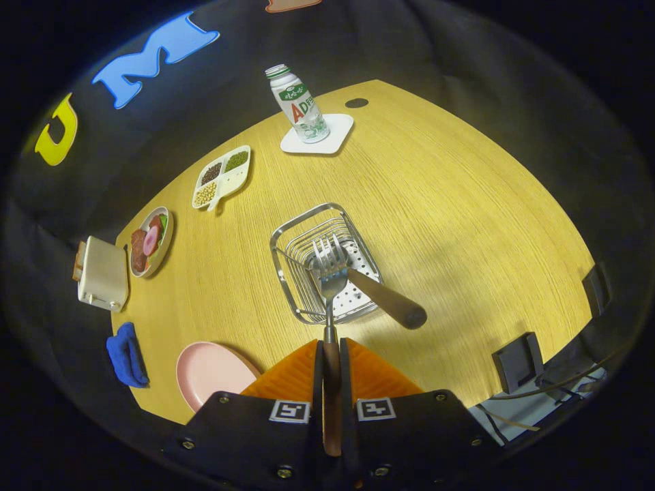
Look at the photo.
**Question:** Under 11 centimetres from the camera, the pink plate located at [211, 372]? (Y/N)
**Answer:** N

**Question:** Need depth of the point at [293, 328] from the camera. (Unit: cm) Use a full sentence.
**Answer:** The point at [293, 328] sits 24.3 centimetres from the camera.

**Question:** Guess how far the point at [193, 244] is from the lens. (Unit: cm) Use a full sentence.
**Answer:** The z-distance from the camera to the point at [193, 244] is 36.9 centimetres.

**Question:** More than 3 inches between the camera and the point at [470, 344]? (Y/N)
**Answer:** Y

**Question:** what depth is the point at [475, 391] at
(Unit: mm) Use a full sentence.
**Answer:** Along the camera's viewing axis, the point at [475, 391] is 139 millimetres out.

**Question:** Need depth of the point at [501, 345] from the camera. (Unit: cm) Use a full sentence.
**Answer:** The z-distance from the camera to the point at [501, 345] is 15.2 centimetres.

